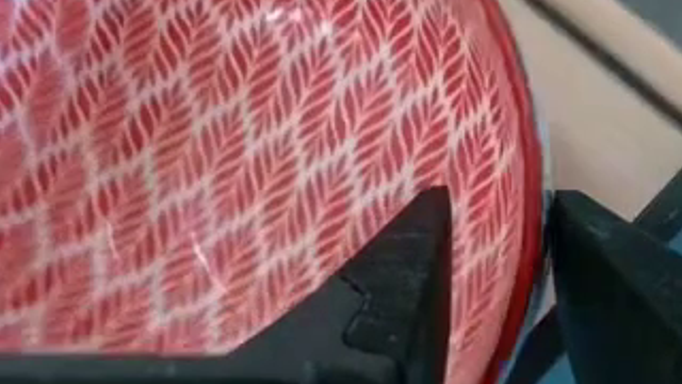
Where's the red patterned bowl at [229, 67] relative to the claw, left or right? left
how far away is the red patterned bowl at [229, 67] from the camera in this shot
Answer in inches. about 6.0 in
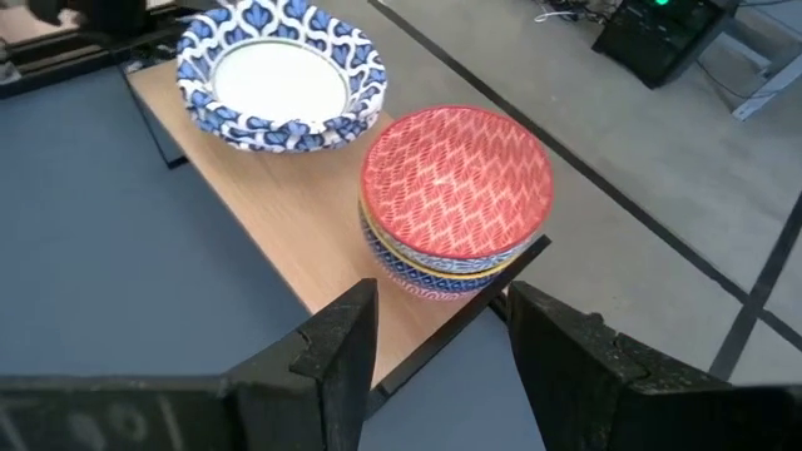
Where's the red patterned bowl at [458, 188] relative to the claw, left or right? right
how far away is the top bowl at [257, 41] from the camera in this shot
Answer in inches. about 16.6 in
